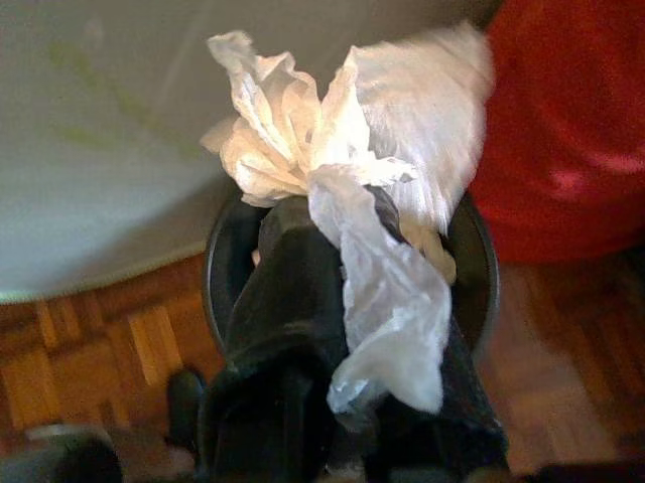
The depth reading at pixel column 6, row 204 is 33.6 centimetres.
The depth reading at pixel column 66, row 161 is 30.6 centimetres.
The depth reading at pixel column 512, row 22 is 24.0 centimetres.
